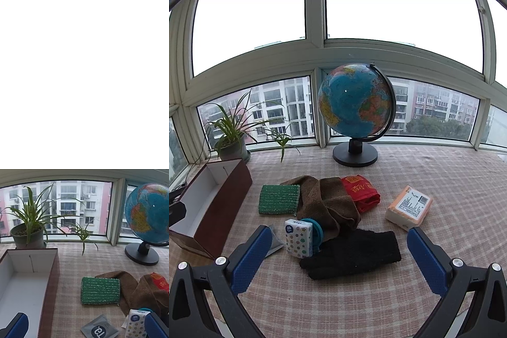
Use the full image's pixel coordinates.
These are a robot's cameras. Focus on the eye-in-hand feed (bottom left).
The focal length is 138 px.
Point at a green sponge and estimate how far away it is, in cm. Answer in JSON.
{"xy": [100, 291], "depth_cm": 39.7}
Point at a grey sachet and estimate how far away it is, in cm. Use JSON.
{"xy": [99, 332], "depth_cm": 32.5}
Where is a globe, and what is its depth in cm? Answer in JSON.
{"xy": [154, 216], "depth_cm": 38.6}
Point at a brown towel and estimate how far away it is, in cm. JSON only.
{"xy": [148, 295], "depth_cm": 33.6}
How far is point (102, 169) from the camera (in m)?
0.432
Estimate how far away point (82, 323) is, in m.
0.346
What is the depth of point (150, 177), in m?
0.438
